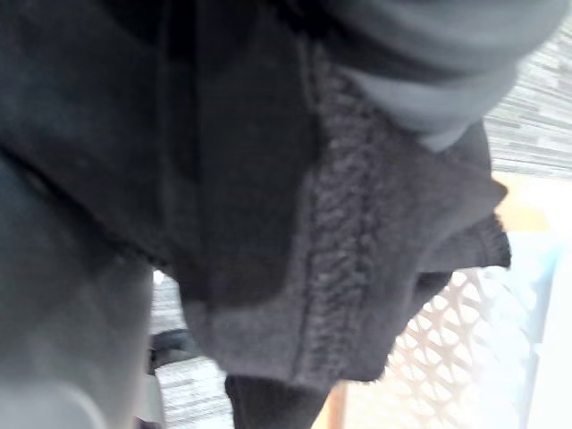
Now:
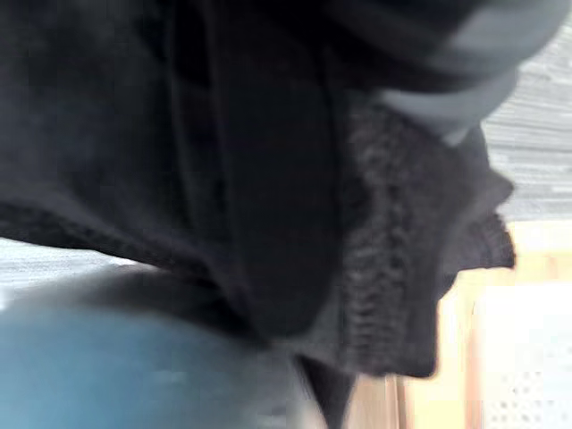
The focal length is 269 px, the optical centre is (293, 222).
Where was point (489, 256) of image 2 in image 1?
on the gripper
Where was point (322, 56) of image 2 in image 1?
moved
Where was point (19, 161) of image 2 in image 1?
out of view
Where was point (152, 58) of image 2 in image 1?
moved
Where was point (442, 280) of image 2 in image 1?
on the gripper
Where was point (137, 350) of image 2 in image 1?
out of view
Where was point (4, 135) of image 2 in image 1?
out of view
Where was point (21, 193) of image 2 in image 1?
out of view
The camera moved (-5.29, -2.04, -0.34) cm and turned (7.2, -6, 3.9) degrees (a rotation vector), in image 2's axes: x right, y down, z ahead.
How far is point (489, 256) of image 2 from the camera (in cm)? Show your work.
In image 1: it moves with the camera, so can't triangulate
Depth by eye ≈ 10.1 cm
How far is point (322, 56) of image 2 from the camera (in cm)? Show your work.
In image 1: it moved, so can't triangulate
Depth by eye ≈ 6.0 cm
